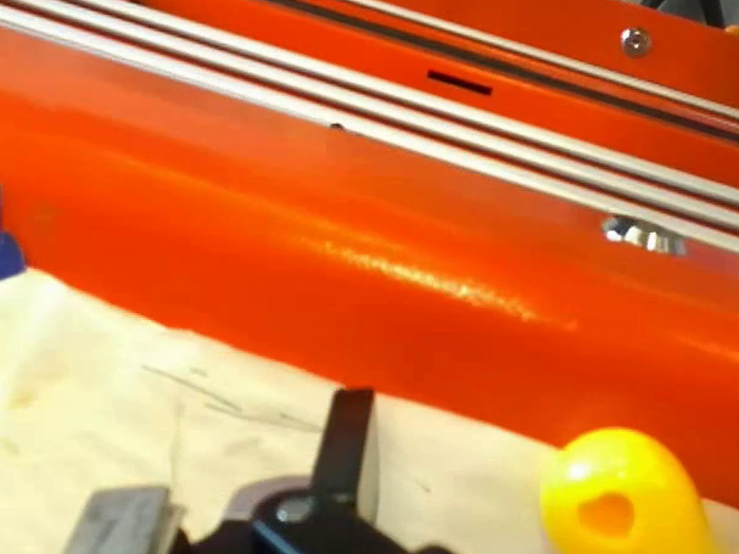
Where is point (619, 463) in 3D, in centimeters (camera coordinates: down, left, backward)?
(3.5, -4.7, -16.3)

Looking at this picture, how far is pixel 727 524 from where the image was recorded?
0.168m

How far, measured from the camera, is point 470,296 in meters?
0.170

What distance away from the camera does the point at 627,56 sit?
0.681 metres

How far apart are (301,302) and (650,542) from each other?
0.268 ft

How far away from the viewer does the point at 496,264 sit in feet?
0.560

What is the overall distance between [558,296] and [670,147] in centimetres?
31.0

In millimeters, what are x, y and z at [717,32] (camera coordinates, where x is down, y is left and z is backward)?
(-186, -264, -665)

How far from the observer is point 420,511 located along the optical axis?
18.1 cm

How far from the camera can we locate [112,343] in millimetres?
193

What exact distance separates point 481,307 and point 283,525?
0.230ft

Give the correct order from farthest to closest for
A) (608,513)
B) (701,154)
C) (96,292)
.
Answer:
(701,154), (96,292), (608,513)

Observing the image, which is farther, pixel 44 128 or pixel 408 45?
pixel 408 45

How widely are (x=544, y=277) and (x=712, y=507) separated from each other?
57 mm

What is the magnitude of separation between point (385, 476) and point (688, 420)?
6.2cm

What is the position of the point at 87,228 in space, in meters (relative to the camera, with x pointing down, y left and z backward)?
(-0.010, 0.056, -0.187)

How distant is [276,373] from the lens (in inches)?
7.26

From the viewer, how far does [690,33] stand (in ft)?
2.196

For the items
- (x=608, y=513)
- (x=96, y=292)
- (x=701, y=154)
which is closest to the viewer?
(x=608, y=513)

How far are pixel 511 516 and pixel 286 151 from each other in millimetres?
90

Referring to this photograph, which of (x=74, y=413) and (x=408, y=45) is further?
(x=408, y=45)

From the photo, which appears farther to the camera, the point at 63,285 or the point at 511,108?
the point at 511,108

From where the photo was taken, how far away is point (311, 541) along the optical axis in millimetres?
109
